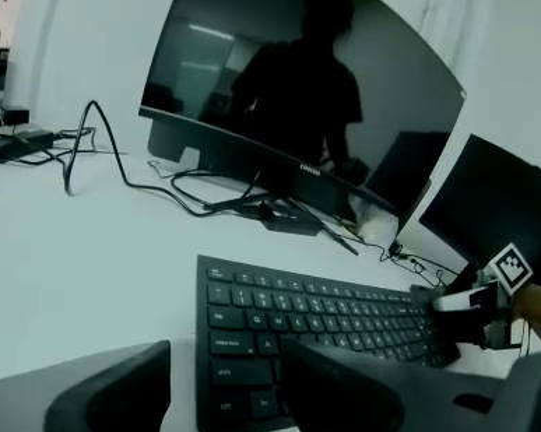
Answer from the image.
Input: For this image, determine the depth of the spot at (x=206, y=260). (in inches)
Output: Close to 6.8 in.
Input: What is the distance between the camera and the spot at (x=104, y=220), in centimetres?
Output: Close to 18.7 cm.
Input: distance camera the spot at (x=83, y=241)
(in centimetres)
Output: Estimated at 14.8 cm.
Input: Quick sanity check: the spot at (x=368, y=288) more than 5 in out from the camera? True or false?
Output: True
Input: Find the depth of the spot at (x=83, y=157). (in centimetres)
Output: I'd say 29.3 cm.
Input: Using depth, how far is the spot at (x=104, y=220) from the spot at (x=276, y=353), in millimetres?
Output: Approximately 218 mm.
